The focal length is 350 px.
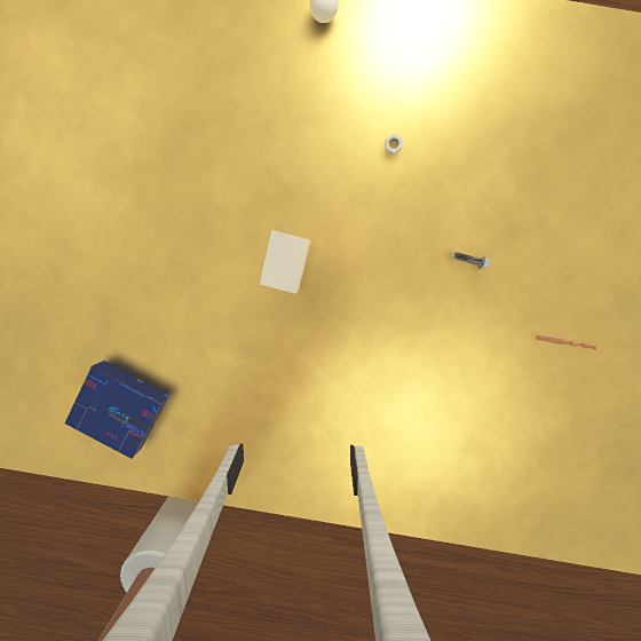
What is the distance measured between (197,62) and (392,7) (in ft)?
0.669

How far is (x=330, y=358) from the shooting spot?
0.416 metres

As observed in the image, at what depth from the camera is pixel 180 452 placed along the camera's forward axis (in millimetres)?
446

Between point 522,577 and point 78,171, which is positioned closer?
point 78,171

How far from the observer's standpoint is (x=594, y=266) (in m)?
0.386

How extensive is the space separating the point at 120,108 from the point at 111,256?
159 mm

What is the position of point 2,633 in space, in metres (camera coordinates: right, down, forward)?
(-1.173, 1.156, 1.284)

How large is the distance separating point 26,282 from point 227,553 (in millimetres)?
1144

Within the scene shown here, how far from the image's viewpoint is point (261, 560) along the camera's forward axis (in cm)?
118.8

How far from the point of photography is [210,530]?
11.0cm

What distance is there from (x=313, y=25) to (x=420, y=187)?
0.194m

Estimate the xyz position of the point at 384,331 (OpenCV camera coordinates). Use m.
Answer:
(0.075, 0.013, 0.408)

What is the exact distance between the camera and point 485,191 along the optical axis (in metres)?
0.375

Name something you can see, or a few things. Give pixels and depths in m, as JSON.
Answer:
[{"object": "nut", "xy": [393, 139], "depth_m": 0.364}, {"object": "box", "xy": [116, 409], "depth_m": 0.411}, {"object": "bolt", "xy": [469, 259], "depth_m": 0.379}, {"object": "block", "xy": [285, 261], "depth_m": 0.365}]

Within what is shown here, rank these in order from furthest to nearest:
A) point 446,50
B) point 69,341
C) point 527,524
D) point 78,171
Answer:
1. point 527,524
2. point 69,341
3. point 78,171
4. point 446,50

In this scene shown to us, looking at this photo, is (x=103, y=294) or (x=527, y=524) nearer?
(x=103, y=294)

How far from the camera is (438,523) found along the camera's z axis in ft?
1.489

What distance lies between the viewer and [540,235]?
382 mm
